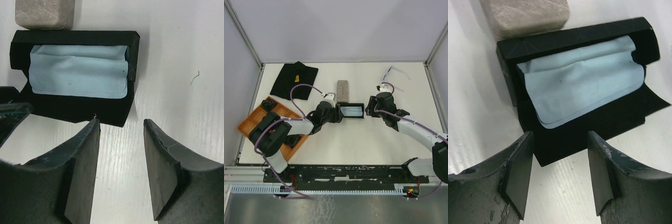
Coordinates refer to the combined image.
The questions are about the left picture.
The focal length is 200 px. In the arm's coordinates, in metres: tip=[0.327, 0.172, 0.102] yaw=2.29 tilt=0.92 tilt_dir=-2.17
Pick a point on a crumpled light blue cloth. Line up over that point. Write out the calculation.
Crumpled light blue cloth: pixel (78, 71)
Spot straight below the gripper: (146, 113)
Offset right in the picture ≈ -0.086 m
Offset up in the picture ≈ 0.052 m
Picture right, in the arm's axes = (cos(yaw), sin(yaw)) = (cos(2.29), sin(2.29)) = (-0.659, 0.752)
Picture up, in the arm's axes = (-sin(yaw), cos(yaw)) = (-0.752, -0.659)
Move = offset right × picture right + offset up × picture up = -0.086 × (-0.659, 0.752) + 0.052 × (-0.752, -0.659) = (0.018, -0.099) m
Target = tip + move = (0.327, 0.172) + (0.018, -0.099) = (0.345, 0.073) m
Length of the move = √(0.018² + (-0.099)²) = 0.101 m
Lined up already (within 0.02 m)? 0.101 ≥ 0.02, so no
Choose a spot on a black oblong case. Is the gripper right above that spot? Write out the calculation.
Black oblong case: pixel (88, 107)
Spot straight below the gripper: (146, 113)
Offset right in the picture ≈ -0.068 m
Offset up in the picture ≈ 0.008 m
Picture right, in the arm's axes = (cos(yaw), sin(yaw)) = (cos(2.29), sin(2.29)) = (-0.659, 0.752)
Picture up, in the arm's axes = (-sin(yaw), cos(yaw)) = (-0.752, -0.659)
Move = offset right × picture right + offset up × picture up = -0.068 × (-0.659, 0.752) + 0.008 × (-0.752, -0.659) = (0.039, -0.056) m
Target = tip + move = (0.327, 0.172) + (0.039, -0.056) = (0.366, 0.116) m
Length of the move = √(0.039² + (-0.056)²) = 0.068 m
Lined up (within 0.02 m)? 0.068 ≥ 0.02, so no
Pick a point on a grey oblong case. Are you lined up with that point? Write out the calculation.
Grey oblong case: pixel (45, 0)
Spot straight below the gripper: (146, 113)
Offset right in the picture ≈ -0.112 m
Offset up in the picture ≈ 0.132 m
Picture right, in the arm's axes = (cos(yaw), sin(yaw)) = (cos(2.29), sin(2.29)) = (-0.659, 0.752)
Picture up, in the arm's axes = (-sin(yaw), cos(yaw)) = (-0.752, -0.659)
Move = offset right × picture right + offset up × picture up = -0.112 × (-0.659, 0.752) + 0.132 × (-0.752, -0.659) = (-0.025, -0.171) m
Target = tip + move = (0.327, 0.172) + (-0.025, -0.171) = (0.302, 0.001) m
Length of the move = √((-0.025)² + (-0.171)²) = 0.173 m
Lined up (within 0.02 m)? 0.173 ≥ 0.02, so no
